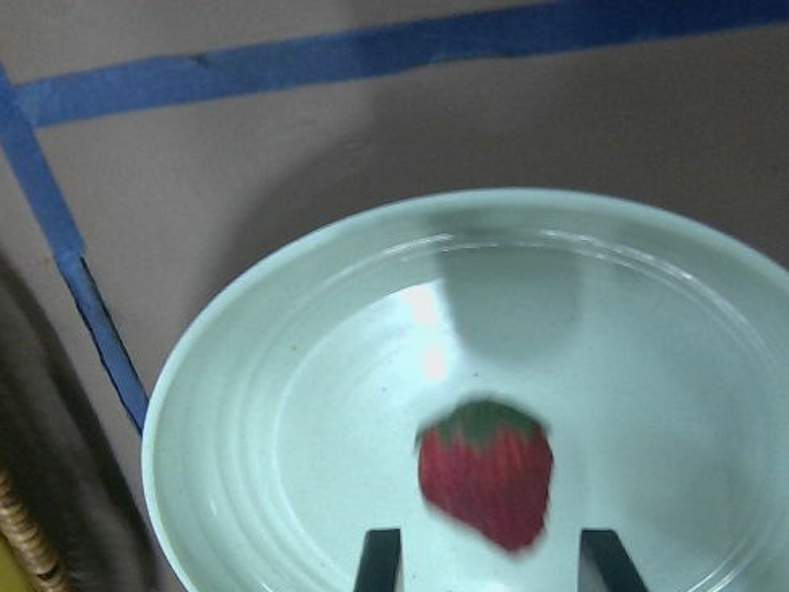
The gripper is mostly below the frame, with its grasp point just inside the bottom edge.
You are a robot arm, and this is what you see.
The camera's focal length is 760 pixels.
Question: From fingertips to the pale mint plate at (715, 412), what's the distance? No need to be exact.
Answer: Roughly 0.08 m

